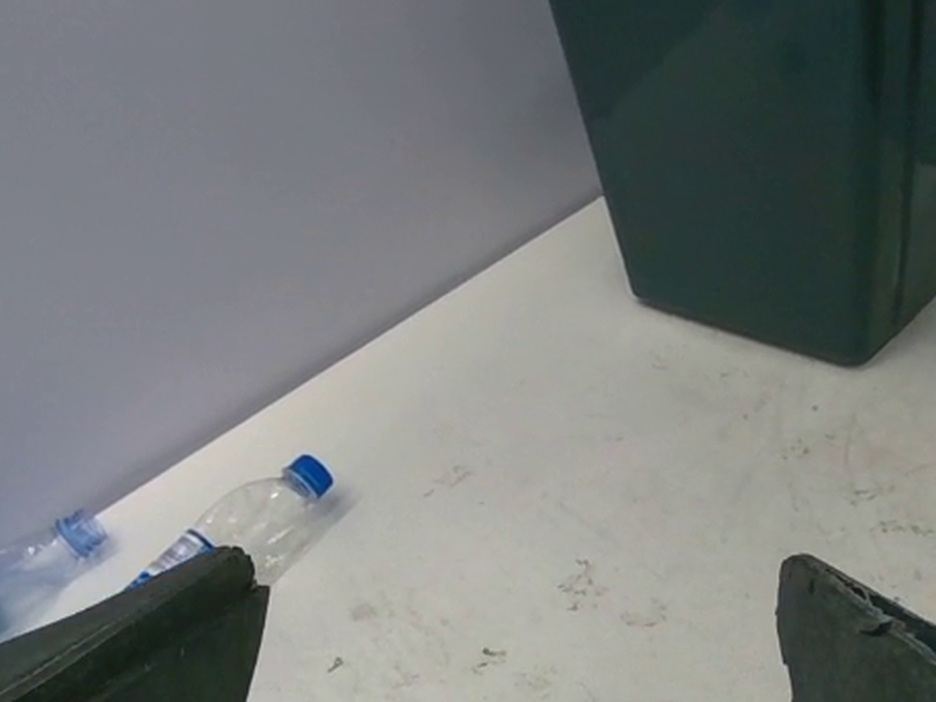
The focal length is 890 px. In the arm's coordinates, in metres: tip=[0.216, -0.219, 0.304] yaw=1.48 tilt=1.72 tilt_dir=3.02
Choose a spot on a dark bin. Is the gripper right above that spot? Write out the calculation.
Dark bin: pixel (810, 98)
Going straight down, the gripper lands: below the picture
Error right in the picture ≈ 0.130 m
Error up in the picture ≈ 0.391 m
Picture right, in the arm's axes = (cos(yaw), sin(yaw)) = (cos(1.48), sin(1.48)) = (0.091, 0.996)
Picture up, in the arm's axes = (-sin(yaw), cos(yaw)) = (-0.996, 0.091)
Move = error right × picture right + error up × picture up = 0.130 × (0.091, 0.996) + 0.391 × (-0.996, 0.091) = (-0.378, 0.165) m
Goal = tip + move = (0.216, -0.219) + (-0.378, 0.165) = (-0.162, -0.054) m
Distance to move = √((-0.378)² + 0.165²) = 0.412 m
Lined up (within 0.02 m)? 0.412 ≥ 0.02, so no
